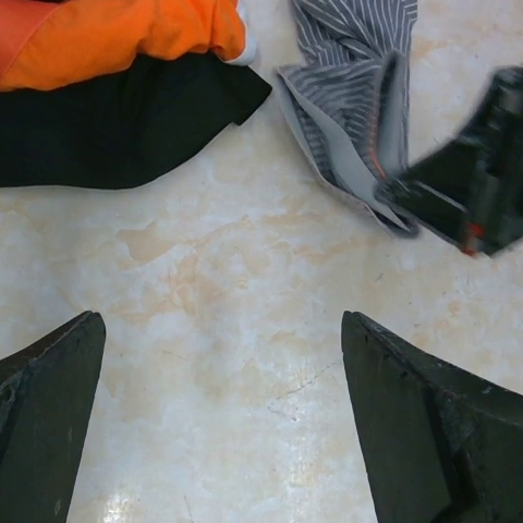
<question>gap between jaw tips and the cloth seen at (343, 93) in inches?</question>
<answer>That's about 11.2 in.</answer>
